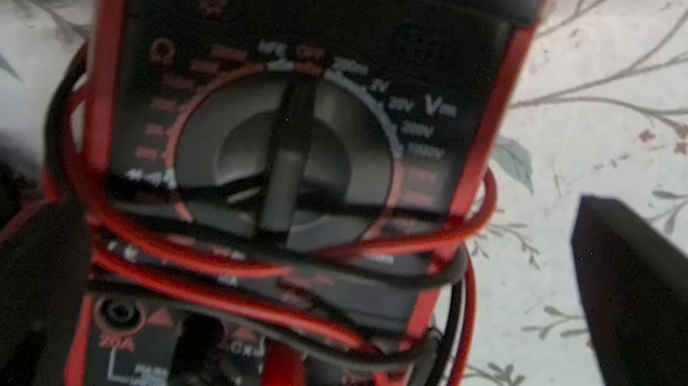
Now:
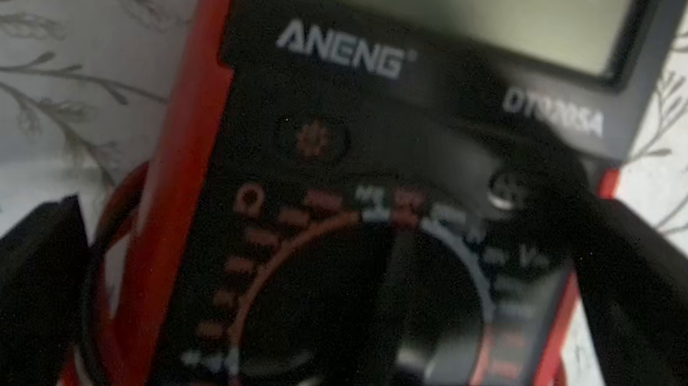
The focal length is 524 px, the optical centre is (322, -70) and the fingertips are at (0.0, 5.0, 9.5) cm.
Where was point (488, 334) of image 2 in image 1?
[398, 169]
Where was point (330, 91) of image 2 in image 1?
out of view
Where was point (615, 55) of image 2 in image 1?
out of view
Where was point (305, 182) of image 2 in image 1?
[210, 37]
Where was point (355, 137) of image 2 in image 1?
out of view
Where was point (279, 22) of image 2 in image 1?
out of view
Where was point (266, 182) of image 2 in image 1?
[175, 37]
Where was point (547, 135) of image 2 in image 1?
out of view
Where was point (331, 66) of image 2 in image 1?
out of view
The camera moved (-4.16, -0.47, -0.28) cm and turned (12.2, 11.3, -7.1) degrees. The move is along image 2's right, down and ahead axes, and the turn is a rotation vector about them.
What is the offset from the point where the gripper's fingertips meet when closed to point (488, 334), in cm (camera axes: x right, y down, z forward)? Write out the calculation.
Same point in image 1: (398, 169)
Lens distortion: small
With the camera's turn undone = (398, 169) rotated by (-12.2, -11.3, 7.1) degrees = (256, 322)
Shift in x = 256 − 488 = -232 px
Pixels from centre = 256 − 322 = -66 px
Depth = (focal length × move right − pixels from centre × move ahead) ÷ shift = (524 × (-4.16) − (-66) × (-0.28)) ÷ (-232) = (-2179.84 − 18.48) ÷ (-232) = -2198.32 ÷ (-232) = 9.5 cm
Right of the camera ≈ 3.0 cm
Down from the camera ≈ 6.9 cm
Offset = (right, down, depth) − fingertips = (3.0, 6.9, 9.5) − (0.0, 5.0, 9.5) = (3.0, 1.9, 0.0) cm
Between the fingers? maybe
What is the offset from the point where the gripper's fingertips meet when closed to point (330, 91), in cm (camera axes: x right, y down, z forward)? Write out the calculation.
Same point in image 1: out of view, so can't triangulate
Depth by eye ≈ 8.8 cm
Right of the camera ≈ 0.1 cm
Down from the camera ≈ 2.5 cm
Offset = (right, down, depth) − fingertips = (0.1, 2.5, 8.8) − (0.0, 5.0, 9.5) = (0.1, -2.5, -0.7) cm
Between the fingers? no
